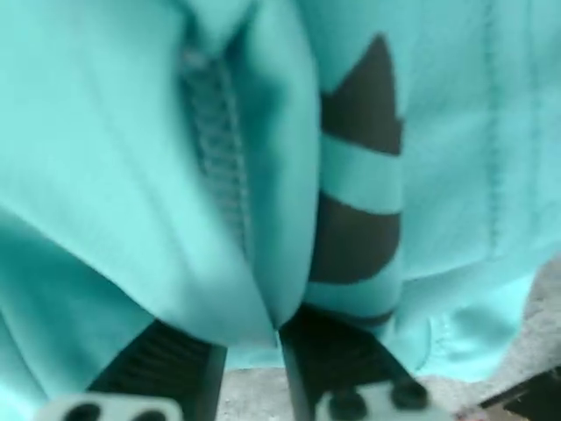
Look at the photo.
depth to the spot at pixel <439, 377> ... 173 mm
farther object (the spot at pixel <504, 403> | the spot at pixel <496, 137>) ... the spot at pixel <504, 403>
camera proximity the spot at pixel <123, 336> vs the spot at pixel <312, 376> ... the spot at pixel <312, 376>
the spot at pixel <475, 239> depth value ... 105 mm
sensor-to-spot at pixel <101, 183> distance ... 83 mm
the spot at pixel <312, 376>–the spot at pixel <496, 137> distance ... 68 mm
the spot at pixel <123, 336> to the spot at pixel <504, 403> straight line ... 182 mm
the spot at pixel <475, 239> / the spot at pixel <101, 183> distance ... 92 mm
